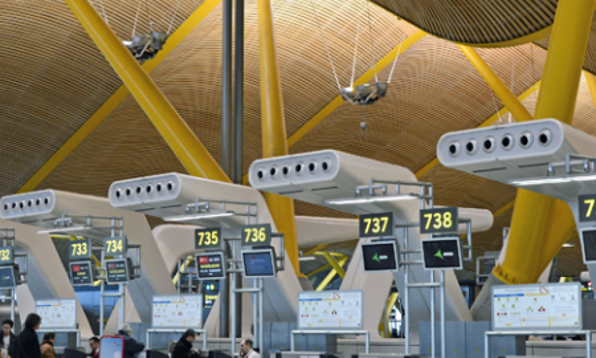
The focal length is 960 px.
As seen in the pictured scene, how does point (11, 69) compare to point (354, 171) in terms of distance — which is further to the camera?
point (11, 69)

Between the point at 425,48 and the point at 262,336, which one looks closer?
the point at 262,336

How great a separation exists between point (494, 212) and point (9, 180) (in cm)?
2613

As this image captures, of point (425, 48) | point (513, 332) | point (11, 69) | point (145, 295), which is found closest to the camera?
point (513, 332)

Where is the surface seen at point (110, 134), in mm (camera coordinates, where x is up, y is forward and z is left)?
(1553, 33949, 6590)

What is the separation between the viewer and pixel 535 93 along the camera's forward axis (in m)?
39.8

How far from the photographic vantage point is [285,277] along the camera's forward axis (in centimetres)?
1859

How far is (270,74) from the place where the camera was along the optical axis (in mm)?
24135

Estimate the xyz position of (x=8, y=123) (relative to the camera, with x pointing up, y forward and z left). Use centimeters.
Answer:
(180, 3181, 952)

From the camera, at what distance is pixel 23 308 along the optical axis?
22.4 metres

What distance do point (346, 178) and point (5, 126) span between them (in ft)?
69.2

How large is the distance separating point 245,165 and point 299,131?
3.41m

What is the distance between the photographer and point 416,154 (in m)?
41.6

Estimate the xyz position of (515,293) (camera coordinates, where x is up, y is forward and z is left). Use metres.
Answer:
(-1.59, 13.24, -3.02)

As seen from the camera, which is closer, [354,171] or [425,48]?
[354,171]

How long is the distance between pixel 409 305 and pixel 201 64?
17.3 metres

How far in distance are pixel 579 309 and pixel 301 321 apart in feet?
15.4

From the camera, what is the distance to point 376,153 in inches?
1605

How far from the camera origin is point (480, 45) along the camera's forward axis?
24.9 m

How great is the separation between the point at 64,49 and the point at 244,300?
425 inches

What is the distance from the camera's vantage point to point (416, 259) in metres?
16.4

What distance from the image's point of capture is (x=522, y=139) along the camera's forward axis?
10.6 m

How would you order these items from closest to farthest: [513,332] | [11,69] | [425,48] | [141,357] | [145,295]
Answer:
[513,332] < [141,357] < [145,295] < [11,69] < [425,48]
